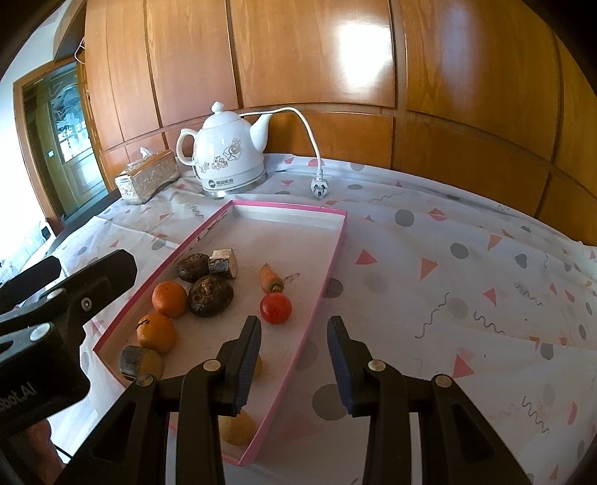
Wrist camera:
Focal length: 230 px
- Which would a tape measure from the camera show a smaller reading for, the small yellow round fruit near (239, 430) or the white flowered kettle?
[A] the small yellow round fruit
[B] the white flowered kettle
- A
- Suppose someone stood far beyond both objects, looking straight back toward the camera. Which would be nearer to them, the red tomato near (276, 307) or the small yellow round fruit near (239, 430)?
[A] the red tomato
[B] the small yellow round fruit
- A
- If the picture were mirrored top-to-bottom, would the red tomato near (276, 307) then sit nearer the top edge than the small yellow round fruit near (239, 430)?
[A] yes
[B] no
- B
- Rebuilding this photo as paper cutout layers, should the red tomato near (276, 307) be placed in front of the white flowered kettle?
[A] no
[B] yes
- B
